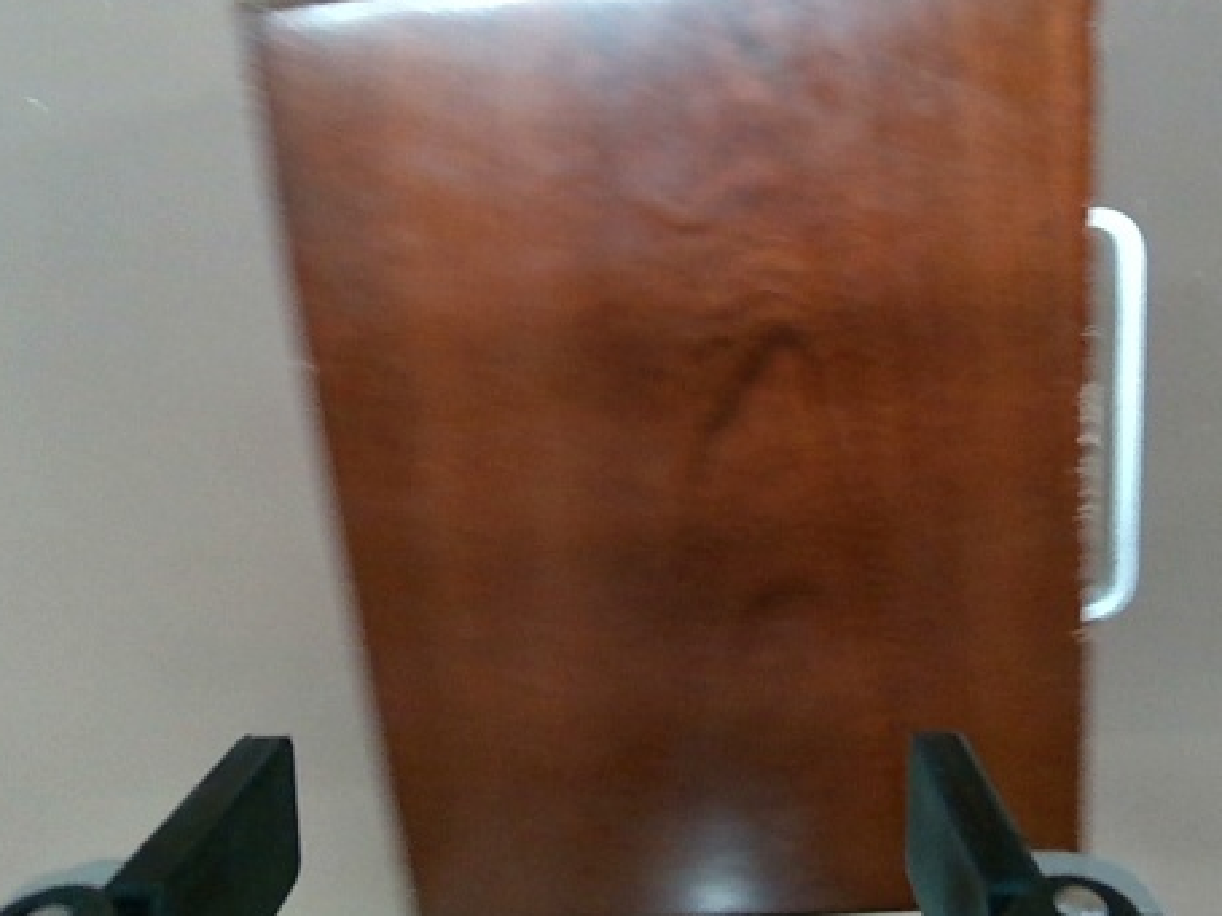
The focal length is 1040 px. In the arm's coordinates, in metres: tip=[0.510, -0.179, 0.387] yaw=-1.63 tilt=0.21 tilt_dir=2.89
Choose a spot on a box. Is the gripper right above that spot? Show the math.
Box: at (691, 423)
Spot straight below the gripper: (661, 408)
Gap right in the image: about 0.009 m
Gap up in the image: about -0.005 m
Image right, in the arm's axes = (cos(yaw), sin(yaw)) = (cos(-1.63), sin(-1.63)) = (-0.059, -0.998)
Image up, in the arm's axes = (-sin(yaw), cos(yaw)) = (0.998, -0.059)
Move = gap right * image right + gap up * image up = 0.009 * (-0.059, -0.998) + (-0.005) * (0.998, -0.059) = (-0.006, -0.009) m
Target = tip + move = (0.510, -0.179) + (-0.006, -0.009) = (0.504, -0.188) m
Distance to move = sqrt((-0.006)^2 + (-0.009)^2) = 0.011 m
Lined up (within 0.02 m)? 0.011 < 0.02, so yes
